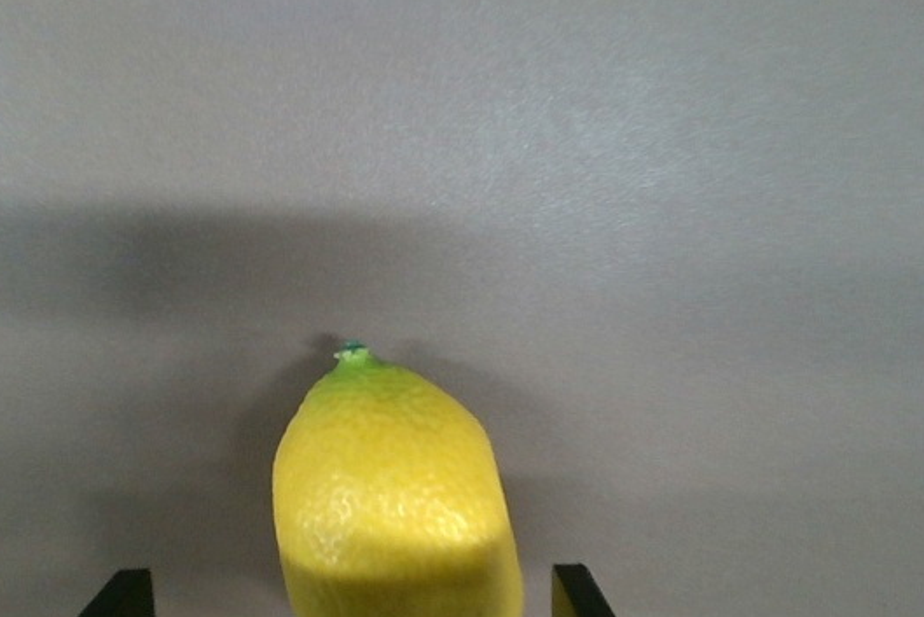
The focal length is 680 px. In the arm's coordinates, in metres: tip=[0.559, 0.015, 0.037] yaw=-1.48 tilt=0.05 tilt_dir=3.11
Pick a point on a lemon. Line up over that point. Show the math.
Lemon: pixel (392, 526)
Spot straight below the gripper: (354, 575)
Gap right in the image ~ 0.009 m
Gap up in the image ~ 0.022 m
Image right, in the arm's axes = (cos(yaw), sin(yaw)) = (cos(-1.48), sin(-1.48)) = (0.091, -0.996)
Image up, in the arm's axes = (-sin(yaw), cos(yaw)) = (0.996, 0.091)
Move = gap right * image right + gap up * image up = 0.009 * (0.091, -0.996) + 0.022 * (0.996, 0.091) = (0.023, -0.007) m
Target = tip + move = (0.559, 0.015) + (0.023, -0.007) = (0.582, 0.008) m
Length of the move = sqrt(0.023**2 + (-0.007)**2) = 0.024 m
Already lined up (within 0.02 m)? 0.024 >= 0.02, so no
